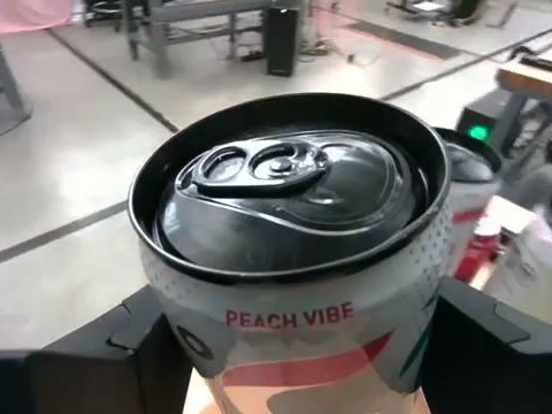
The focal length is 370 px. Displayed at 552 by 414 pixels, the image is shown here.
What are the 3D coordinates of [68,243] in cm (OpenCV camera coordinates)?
(-97.8, 17.1, 171.4)

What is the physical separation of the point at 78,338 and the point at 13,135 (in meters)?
2.939

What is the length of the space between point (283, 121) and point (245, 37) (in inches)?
163.76

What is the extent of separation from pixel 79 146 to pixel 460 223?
257.3cm

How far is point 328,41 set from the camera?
4.131 meters

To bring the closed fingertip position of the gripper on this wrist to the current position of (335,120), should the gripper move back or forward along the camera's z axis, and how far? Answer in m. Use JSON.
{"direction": "back", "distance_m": 0.031}

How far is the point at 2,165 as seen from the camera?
213.8 centimetres

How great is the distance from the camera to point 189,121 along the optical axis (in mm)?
2681

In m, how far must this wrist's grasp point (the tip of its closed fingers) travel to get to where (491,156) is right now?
0.144

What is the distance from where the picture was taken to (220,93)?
3080mm

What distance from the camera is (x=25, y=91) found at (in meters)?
2.882

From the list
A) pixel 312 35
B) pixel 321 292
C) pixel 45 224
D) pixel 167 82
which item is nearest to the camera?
pixel 321 292

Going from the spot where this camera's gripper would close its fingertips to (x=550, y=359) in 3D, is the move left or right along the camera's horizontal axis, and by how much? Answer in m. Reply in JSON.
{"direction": "right", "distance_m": 0.032}

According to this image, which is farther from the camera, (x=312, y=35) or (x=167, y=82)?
(x=312, y=35)

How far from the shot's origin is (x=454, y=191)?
0.180 m

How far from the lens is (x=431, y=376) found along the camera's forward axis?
83mm

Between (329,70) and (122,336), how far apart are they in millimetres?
3759

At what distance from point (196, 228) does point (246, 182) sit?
0.011m

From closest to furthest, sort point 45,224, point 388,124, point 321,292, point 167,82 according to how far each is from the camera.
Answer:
1. point 321,292
2. point 388,124
3. point 45,224
4. point 167,82

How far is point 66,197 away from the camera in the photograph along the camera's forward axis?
6.418ft

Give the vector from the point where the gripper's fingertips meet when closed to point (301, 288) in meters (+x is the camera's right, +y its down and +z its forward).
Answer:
(-0.003, -0.009, -0.061)

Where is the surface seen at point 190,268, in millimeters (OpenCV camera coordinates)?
(-12, 8, 51)

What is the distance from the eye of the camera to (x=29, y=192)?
1.971 m

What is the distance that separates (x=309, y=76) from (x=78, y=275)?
2648 millimetres

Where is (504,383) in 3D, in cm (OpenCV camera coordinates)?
(3.8, 2.9, 6.2)

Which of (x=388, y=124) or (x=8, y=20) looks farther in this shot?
(x=8, y=20)

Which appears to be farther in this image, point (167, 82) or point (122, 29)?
point (122, 29)
